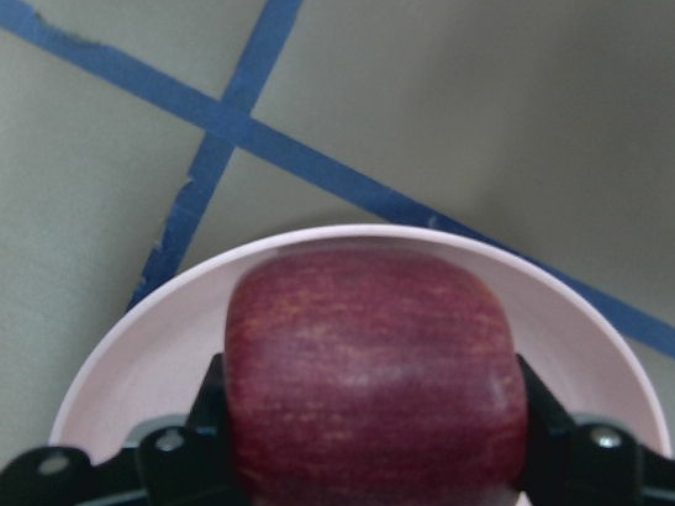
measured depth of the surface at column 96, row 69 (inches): 6.5
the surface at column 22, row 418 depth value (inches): 7.8
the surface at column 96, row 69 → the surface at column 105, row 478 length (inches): 4.6
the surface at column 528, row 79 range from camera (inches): 6.7
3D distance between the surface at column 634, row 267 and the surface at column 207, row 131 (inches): 5.6
